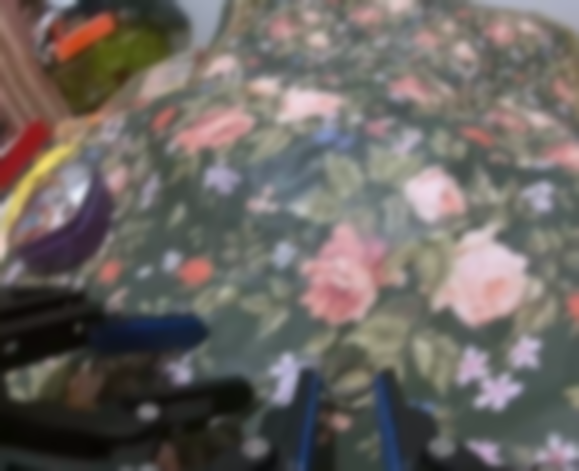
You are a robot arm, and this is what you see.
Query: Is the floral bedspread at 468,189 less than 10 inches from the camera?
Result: yep
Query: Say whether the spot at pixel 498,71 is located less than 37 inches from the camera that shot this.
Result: yep
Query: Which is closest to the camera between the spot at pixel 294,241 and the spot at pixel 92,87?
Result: spot at pixel 294,241
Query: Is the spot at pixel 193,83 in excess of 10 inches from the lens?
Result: yep
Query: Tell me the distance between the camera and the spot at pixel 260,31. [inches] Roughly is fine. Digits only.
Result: 22
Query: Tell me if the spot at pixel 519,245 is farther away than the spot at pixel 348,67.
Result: nope
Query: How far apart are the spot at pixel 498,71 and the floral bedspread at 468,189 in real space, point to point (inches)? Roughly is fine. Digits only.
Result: 18
